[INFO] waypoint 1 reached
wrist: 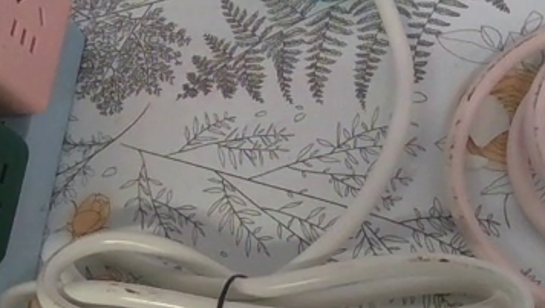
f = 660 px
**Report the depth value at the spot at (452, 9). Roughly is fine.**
26cm.

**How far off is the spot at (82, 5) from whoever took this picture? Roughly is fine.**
33cm.

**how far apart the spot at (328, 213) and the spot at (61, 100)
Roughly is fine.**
14cm.

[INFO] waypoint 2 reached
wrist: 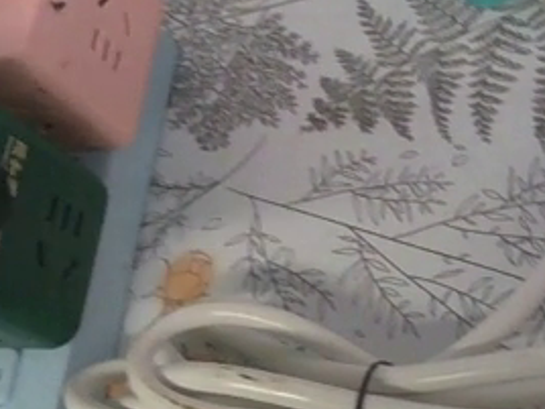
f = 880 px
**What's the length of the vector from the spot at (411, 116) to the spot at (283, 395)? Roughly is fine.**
11cm.

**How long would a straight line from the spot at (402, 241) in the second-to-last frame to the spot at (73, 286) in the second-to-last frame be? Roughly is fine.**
11cm.

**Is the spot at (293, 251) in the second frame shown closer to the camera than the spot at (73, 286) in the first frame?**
No.

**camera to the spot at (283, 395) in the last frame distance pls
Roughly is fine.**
22cm.

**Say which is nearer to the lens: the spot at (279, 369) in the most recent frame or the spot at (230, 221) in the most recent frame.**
The spot at (279, 369) in the most recent frame.

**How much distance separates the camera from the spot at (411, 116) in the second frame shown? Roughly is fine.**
28cm.

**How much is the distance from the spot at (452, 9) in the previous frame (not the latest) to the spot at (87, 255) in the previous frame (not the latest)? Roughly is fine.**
17cm.

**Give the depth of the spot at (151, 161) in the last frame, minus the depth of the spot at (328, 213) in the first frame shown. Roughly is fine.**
7cm.

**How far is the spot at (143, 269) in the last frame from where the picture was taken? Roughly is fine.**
31cm.

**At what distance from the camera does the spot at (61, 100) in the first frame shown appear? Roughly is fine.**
30cm.

